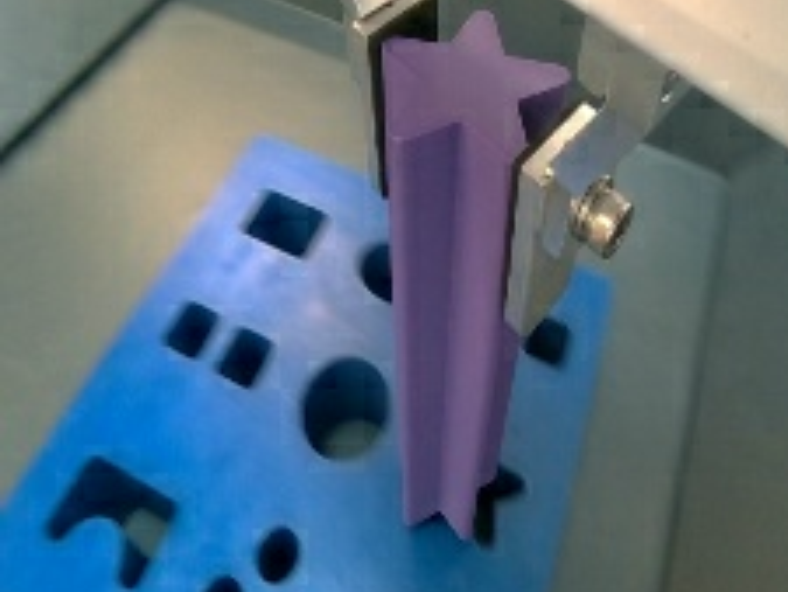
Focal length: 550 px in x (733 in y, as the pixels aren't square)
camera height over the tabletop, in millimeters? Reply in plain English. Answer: It's 281 millimeters up.
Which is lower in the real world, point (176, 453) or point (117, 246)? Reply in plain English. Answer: It's point (117, 246).
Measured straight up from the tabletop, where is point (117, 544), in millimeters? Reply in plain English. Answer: Its height is 49 millimeters.
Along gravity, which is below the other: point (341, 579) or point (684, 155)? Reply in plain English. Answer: It's point (684, 155).
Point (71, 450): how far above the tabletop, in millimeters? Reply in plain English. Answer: Its height is 49 millimeters.
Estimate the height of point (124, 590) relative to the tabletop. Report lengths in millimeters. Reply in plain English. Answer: Its height is 49 millimeters.
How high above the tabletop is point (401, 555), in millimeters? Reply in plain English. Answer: It's 49 millimeters up.
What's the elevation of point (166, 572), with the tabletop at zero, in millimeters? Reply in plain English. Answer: Its height is 49 millimeters.
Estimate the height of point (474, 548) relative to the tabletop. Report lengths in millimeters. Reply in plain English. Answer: It's 49 millimeters up.
